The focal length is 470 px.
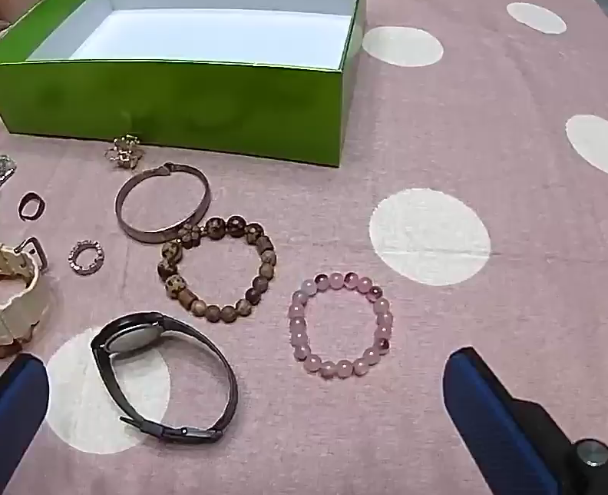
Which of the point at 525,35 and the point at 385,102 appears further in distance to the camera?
the point at 525,35

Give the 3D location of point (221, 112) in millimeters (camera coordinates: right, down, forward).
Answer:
(-50, -83, 279)

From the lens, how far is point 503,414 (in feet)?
0.283

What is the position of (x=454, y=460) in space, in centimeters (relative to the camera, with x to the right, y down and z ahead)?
(7.2, 9.9, 19.9)

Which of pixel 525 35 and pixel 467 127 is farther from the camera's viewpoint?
pixel 525 35

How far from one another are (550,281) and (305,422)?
161mm

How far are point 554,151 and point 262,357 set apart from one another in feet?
0.834

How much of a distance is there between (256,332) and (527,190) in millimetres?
198

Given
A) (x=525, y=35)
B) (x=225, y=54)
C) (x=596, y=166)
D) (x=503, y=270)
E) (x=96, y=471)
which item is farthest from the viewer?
(x=525, y=35)

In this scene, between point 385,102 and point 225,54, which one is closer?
point 385,102

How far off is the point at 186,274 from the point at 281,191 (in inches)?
3.11

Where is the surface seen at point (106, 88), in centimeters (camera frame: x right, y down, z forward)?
(-12.7, -10.3, 27.6)

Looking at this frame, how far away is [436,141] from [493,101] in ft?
0.251

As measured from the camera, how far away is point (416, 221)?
10.89 inches

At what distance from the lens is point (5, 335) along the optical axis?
21.0 centimetres

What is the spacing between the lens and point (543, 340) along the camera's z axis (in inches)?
9.07

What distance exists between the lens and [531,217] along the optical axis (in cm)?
27.7

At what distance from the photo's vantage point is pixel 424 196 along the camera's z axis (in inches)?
11.35

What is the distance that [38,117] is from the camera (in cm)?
31.0

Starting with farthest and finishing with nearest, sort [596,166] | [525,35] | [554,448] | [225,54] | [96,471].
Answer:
[525,35]
[225,54]
[596,166]
[96,471]
[554,448]

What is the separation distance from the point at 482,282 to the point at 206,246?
0.158 m

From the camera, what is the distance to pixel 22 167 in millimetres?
310

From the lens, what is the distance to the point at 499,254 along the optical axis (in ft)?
0.861
